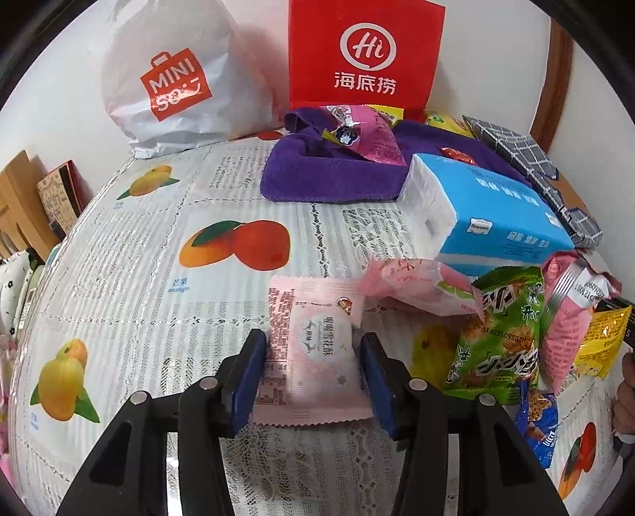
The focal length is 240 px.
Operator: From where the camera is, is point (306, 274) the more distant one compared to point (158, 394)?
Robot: yes
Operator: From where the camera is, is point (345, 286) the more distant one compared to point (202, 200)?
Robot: no
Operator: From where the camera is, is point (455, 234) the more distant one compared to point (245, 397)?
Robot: yes
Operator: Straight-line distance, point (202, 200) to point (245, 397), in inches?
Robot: 7.4 inches
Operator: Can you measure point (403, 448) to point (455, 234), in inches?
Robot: 4.6 inches
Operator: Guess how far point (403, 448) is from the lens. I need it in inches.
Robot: 3.4 inches
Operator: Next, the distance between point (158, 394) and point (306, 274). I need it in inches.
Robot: 4.5 inches
